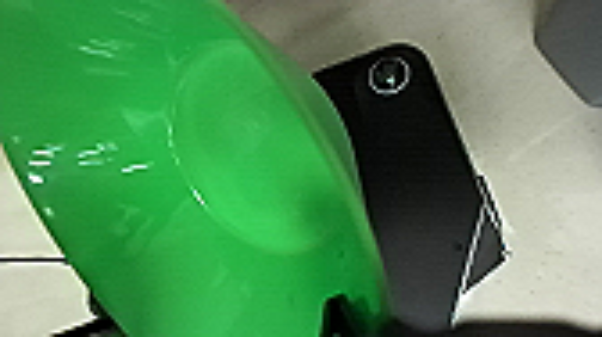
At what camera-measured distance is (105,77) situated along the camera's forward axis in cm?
18.4

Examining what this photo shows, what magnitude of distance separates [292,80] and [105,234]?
0.159m

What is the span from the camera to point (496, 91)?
2.140 ft

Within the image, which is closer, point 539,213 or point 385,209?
point 385,209

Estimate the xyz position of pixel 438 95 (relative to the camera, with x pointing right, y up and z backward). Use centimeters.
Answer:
(17.9, 9.5, -41.9)

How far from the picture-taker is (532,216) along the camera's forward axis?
0.611 meters

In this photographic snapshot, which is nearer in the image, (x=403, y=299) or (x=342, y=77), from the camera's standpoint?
(x=403, y=299)

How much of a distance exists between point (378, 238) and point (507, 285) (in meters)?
0.387

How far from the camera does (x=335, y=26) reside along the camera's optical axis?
0.789 m

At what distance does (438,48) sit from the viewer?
0.702 meters

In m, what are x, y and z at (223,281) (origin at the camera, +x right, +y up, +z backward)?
(-0.046, -0.068, -0.196)

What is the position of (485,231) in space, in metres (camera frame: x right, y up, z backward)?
(0.209, -0.071, -0.366)

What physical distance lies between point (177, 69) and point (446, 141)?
333 mm

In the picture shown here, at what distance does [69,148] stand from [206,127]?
84 mm

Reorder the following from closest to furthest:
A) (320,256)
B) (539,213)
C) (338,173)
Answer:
(338,173), (320,256), (539,213)

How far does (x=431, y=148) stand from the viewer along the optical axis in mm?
406

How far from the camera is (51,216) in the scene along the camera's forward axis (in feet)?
0.632

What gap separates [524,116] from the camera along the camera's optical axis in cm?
63.1

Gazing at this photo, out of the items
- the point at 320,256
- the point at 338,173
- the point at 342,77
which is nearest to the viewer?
the point at 338,173

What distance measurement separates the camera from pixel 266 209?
184mm

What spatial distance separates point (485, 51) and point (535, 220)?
13.78 inches

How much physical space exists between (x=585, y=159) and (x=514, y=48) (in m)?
0.251

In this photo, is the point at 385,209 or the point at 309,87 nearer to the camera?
the point at 309,87
